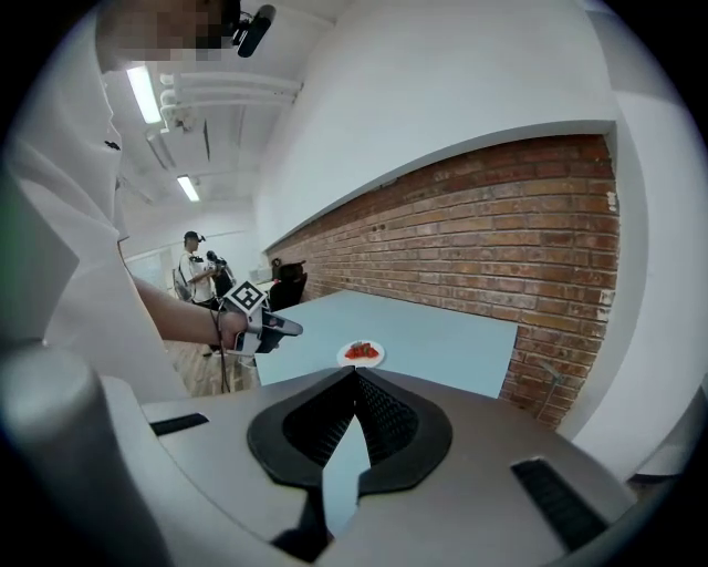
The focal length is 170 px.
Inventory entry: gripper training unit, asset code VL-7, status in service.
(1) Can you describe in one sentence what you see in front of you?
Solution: My black-tipped gripper is facing a pale blue table with a plate of red food on it, beside a brick wall, with people wearing or holding equipment in the room.
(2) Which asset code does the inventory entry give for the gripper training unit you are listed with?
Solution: The asset code is VL-7.
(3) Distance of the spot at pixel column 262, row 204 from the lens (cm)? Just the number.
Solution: 289.5
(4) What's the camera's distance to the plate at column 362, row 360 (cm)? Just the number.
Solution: 48.9
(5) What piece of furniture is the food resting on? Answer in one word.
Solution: Table
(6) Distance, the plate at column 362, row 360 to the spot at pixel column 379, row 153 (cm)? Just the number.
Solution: 90.3
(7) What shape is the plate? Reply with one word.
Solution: Round
